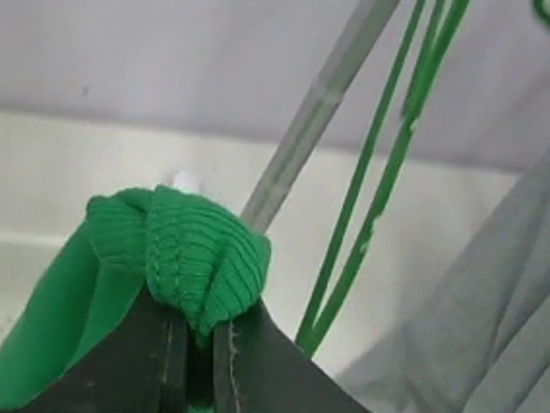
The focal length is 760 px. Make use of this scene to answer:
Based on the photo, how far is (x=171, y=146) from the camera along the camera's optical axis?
87.4 cm

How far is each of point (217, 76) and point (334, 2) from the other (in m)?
0.152

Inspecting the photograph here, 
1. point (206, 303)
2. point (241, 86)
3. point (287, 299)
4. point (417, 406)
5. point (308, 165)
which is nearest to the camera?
point (206, 303)

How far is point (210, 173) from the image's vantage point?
0.867m

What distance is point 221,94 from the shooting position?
86.0 cm

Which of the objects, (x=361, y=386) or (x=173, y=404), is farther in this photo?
(x=361, y=386)

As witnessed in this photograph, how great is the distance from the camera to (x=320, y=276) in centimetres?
78.8

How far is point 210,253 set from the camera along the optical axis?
0.387 ft

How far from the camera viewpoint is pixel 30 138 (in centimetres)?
81.9

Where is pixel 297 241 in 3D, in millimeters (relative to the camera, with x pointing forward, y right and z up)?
(849, 23, -38)

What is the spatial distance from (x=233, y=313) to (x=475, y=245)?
610mm

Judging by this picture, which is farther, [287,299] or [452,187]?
[452,187]

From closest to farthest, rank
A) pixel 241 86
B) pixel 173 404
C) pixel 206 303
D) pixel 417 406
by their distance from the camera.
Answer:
pixel 173 404, pixel 206 303, pixel 417 406, pixel 241 86

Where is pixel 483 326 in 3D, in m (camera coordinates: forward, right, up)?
(0.699, 0.183, -0.106)

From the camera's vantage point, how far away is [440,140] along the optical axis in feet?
3.186

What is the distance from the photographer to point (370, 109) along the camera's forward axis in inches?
35.77

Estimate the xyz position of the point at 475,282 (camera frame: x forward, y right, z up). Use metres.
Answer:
(0.696, 0.176, -0.066)

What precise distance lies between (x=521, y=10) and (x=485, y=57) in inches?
2.63

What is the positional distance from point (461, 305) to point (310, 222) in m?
0.218

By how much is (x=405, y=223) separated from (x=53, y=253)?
1.418 ft

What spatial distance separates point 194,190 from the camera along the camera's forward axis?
82.7cm

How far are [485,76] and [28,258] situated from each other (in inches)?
21.65

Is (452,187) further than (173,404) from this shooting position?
Yes
